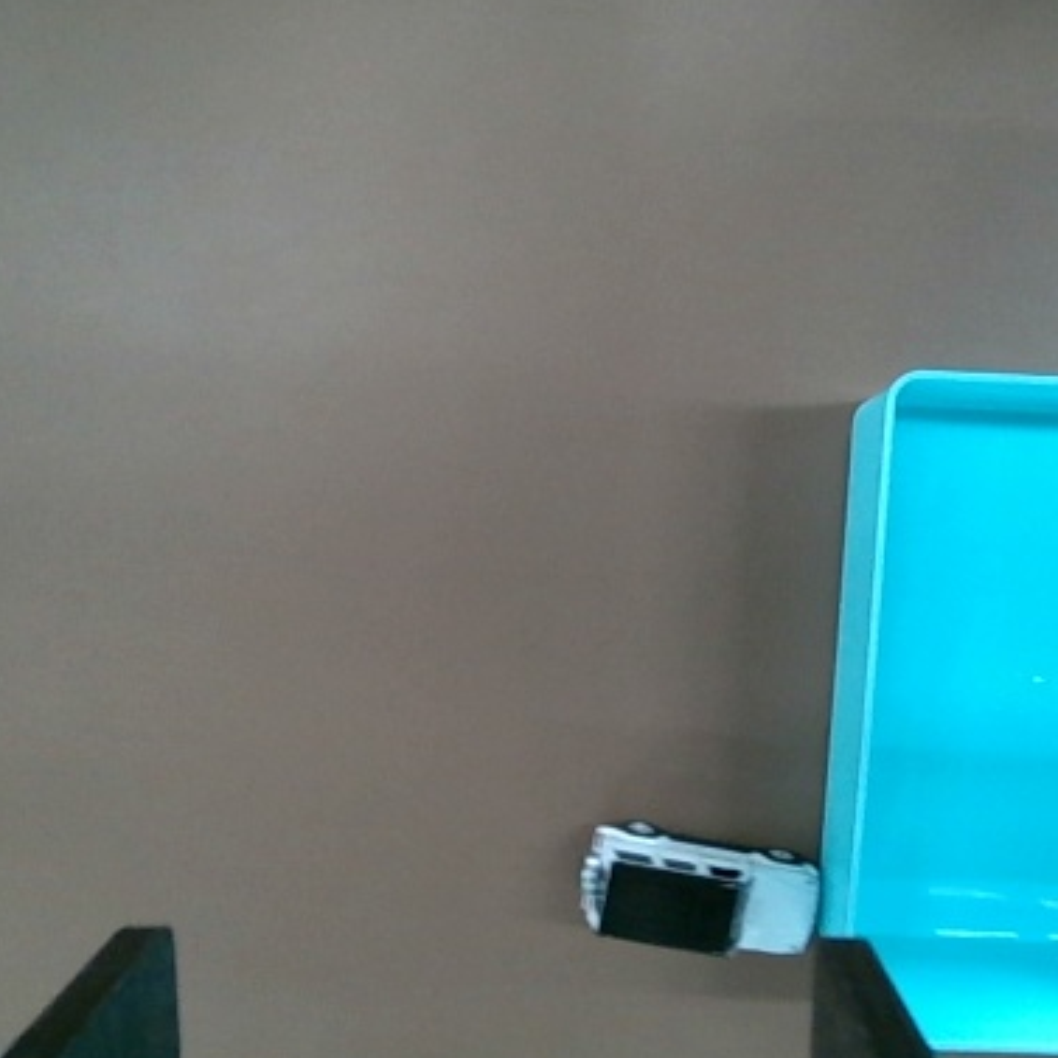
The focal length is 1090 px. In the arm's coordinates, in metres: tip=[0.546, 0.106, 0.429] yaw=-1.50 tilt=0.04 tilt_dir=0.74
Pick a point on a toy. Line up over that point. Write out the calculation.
Toy: pixel (700, 893)
Spot straight below the gripper: (568, 601)
Offset right in the image: about 0.069 m
Offset up in the image: about -0.150 m
Image right, in the arm's axes = (cos(yaw), sin(yaw)) = (cos(-1.50), sin(-1.50)) = (0.071, -0.997)
Image up, in the arm's axes = (-sin(yaw), cos(yaw)) = (0.997, 0.071)
Move = offset right * image right + offset up * image up = 0.069 * (0.071, -0.997) + (-0.150) * (0.997, 0.071) = (-0.145, -0.079) m
Goal = tip + move = (0.546, 0.106) + (-0.145, -0.079) = (0.401, 0.027) m
Length of the move = sqrt((-0.145)^2 + (-0.079)^2) = 0.165 m
Lined up to begin with (within 0.02 m)? 0.165 >= 0.02, so no
